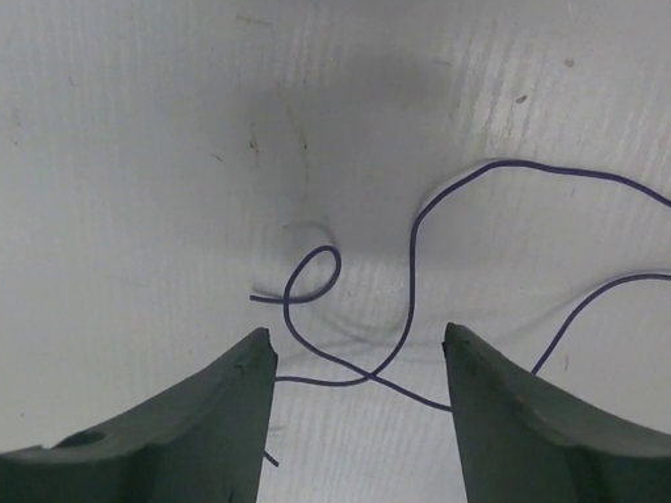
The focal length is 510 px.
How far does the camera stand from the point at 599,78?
15.4cm

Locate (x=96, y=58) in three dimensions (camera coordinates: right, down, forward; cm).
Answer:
(-7.4, -6.0, 16.5)

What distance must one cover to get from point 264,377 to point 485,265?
0.091m

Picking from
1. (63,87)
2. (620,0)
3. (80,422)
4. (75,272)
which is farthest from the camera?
(80,422)

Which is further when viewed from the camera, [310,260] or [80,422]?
[80,422]

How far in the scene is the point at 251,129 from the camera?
16.9cm

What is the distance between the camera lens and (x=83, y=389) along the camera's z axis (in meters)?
0.214

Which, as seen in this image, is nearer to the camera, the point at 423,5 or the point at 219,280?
the point at 423,5

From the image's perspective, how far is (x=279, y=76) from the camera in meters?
0.163

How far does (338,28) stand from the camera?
0.156 m

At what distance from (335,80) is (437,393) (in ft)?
0.406

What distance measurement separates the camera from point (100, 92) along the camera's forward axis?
169mm

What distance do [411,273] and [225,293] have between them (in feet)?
0.227

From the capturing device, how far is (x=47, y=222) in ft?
0.615

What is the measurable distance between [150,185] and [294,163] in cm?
5.1

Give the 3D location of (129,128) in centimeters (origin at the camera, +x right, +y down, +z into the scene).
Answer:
(-6.7, -4.0, 17.2)

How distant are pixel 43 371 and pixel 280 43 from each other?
161 millimetres

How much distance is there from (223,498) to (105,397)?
14.3 cm

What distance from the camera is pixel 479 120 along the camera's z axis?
0.162 meters

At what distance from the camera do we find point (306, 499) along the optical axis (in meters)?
0.229

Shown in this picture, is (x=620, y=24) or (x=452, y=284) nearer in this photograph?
(x=620, y=24)

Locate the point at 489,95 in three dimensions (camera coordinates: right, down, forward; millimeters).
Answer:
(48, -49, 159)

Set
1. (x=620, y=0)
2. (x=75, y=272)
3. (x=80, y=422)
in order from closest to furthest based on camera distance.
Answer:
(x=620, y=0) → (x=75, y=272) → (x=80, y=422)
